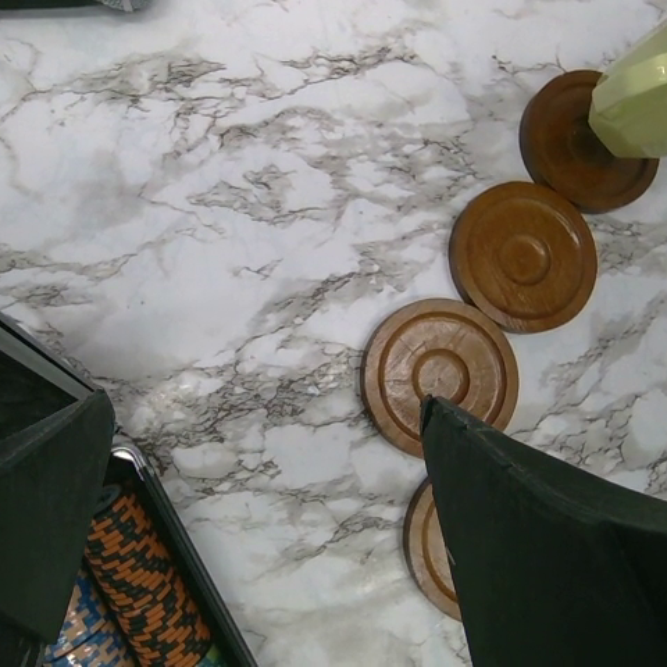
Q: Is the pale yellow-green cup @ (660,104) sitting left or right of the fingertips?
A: right
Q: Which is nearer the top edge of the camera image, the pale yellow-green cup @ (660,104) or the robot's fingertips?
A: the pale yellow-green cup @ (660,104)
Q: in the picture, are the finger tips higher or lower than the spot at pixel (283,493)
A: higher
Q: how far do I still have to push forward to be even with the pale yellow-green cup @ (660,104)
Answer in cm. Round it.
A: about 22 cm
